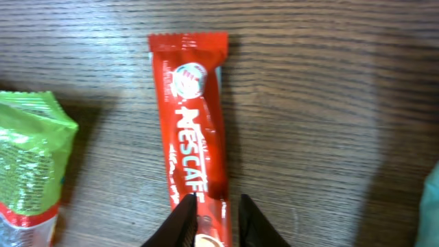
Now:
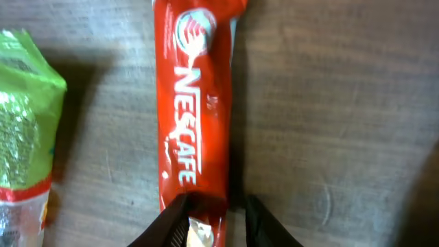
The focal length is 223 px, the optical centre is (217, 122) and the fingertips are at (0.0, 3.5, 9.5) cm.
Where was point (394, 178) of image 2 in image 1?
[345, 202]
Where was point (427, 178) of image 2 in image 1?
[370, 202]
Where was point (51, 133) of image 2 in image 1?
[62, 166]
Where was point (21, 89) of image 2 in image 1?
[39, 132]
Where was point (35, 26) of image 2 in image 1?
[48, 74]
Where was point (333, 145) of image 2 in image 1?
[297, 176]
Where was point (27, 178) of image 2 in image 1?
[40, 205]
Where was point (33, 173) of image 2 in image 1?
[46, 200]
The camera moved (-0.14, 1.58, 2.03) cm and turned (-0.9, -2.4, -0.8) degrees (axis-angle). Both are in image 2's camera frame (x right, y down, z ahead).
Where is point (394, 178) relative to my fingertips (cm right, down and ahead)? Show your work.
Match in image 1: (345, 202)
Lens distortion: small
With the camera's turn undone = (345, 202) rotated by (0.9, 2.4, 0.8) degrees = (356, 202)
Parallax in x = 356 - 394 = -38 px
Pixels from centre = 356 - 217 = 139 px
Depth = (focal length · move right - pixels from centre · move ahead) / parallax = (223 · (-0.14) - 139 · 2.03) / (-38) = (-31.22 - 282.17) / (-38) = -313.39 / (-38) = 8.2 cm
Right of the camera = (x - centre x) · depth / focal length = (394 - 217) · 8.2 / 223 = 6.5 cm
Down from the camera = (y - centre y) · depth / focal length = (178 - 122) · 8.2 / 223 = 2.1 cm
From the fingertips = (right, down, depth) - fingertips = (6.5, 2.1, 8.2) - (0.0, 3.5, 9.5) = (6.5, -1.4, -1.3) cm
Between the fingers? no
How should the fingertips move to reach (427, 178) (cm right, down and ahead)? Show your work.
Match in image 1: (370, 202)
Lens distortion: small
With the camera's turn undone = (370, 202) rotated by (0.9, 2.4, 0.8) degrees = (382, 203)
Parallax in x = 382 - 427 = -45 px
Pixels from centre = 382 - 217 = 165 px
Depth = (focal length · move right - pixels from centre · move ahead) / parallax = (223 · (-0.14) - 165 · 2.03) / (-45) = (-31.22 - 334.95) / (-45) = -366.17 / (-45) = 8.1 cm
Right of the camera = (x - centre x) · depth / focal length = (427 - 217) · 8.1 / 223 = 7.6 cm
Down from the camera = (y - centre y) · depth / focal length = (178 - 122) · 8.1 / 223 = 2.0 cm
From the fingertips = (right, down, depth) - fingertips = (7.6, 2.0, 8.1) - (0.0, 3.5, 9.5) = (7.6, -1.5, -1.4) cm
Between the fingers? no
